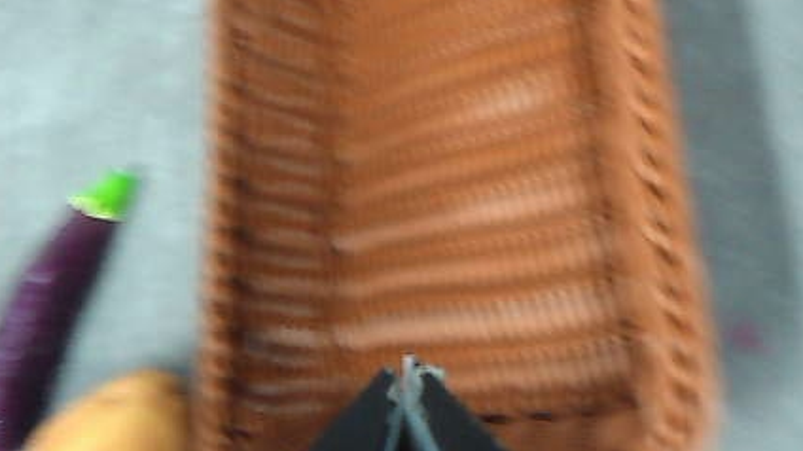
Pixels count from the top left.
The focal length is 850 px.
(1) To point the jaws dead-on at the purple eggplant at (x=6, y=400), how much should they move horizontally and vertically in the gripper's own frame (cm)? Return JSON. Count left and up as positive.
Solution: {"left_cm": 20.3, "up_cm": -16.6}
(2) Would you say the brown wicker basket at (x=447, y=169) is left or right of the gripper? Return JSON.
Solution: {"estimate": "right"}
(3) Along the approach axis only, how far from the fingertips to the purple eggplant (cm)? Return JSON.
Solution: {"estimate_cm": 25.3}
(4) How far in the gripper's pointing direction does the brown wicker basket lie beyond the fingertips (cm)? Return JSON.
Solution: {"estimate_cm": 21.6}
